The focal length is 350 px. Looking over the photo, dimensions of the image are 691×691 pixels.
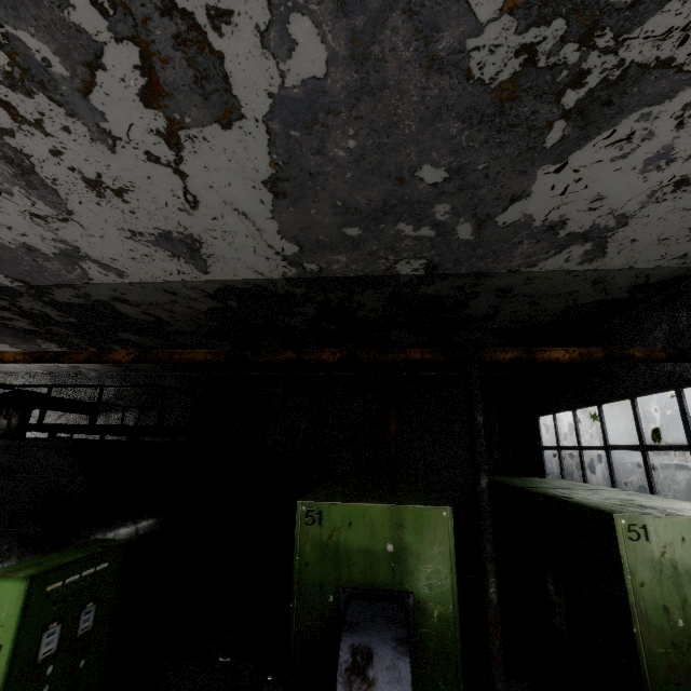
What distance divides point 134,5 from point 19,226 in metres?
4.50

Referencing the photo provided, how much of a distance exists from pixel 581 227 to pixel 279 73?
4.61 metres

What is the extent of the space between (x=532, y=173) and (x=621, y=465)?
1522cm

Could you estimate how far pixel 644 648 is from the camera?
151 inches

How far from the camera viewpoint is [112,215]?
5.10m

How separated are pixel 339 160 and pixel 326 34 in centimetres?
128

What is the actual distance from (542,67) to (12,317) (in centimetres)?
1276

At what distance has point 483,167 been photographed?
161 inches

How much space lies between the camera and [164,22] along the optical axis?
2.74 meters

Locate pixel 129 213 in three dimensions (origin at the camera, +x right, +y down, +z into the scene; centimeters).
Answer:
(-316, -193, 504)

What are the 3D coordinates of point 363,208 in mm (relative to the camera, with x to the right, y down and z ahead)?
(249, -1912, 4836)

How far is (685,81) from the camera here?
10.1 ft

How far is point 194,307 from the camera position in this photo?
8445mm

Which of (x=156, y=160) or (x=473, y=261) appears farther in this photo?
(x=473, y=261)

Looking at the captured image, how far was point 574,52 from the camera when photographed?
2885mm

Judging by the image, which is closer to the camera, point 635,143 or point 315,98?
point 315,98

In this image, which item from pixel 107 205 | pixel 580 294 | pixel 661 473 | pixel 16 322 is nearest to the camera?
pixel 107 205

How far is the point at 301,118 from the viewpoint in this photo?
139 inches

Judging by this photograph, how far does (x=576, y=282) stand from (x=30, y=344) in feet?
54.2

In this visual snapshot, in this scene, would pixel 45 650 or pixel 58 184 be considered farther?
pixel 58 184

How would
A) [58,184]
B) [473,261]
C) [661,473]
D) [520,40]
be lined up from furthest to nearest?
[661,473] > [473,261] > [58,184] > [520,40]

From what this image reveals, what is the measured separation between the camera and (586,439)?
7294 centimetres

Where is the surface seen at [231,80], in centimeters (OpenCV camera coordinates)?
(-105, -243, 317)
